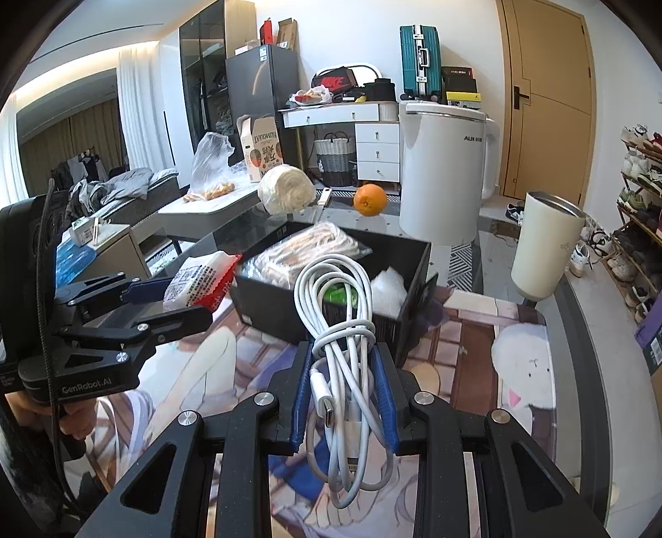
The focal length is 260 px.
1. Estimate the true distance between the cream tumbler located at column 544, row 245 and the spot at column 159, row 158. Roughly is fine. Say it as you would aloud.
Three thousand nine hundred fifty-six millimetres.
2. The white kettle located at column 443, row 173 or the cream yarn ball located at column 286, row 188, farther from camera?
The cream yarn ball.
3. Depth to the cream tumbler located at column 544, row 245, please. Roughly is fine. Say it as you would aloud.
Two hundred seventeen millimetres.
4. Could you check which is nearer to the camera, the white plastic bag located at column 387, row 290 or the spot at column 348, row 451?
The spot at column 348, row 451.
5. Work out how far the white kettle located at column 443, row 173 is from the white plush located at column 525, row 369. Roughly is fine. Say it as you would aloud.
Two hundred eighty-three millimetres.
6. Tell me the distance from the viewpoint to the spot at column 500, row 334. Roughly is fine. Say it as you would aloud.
Two hundred twenty-three millimetres.
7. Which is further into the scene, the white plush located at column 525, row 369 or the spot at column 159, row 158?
The spot at column 159, row 158.
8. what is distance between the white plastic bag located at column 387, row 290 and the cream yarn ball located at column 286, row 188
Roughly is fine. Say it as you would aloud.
Three hundred seventy-eight millimetres.
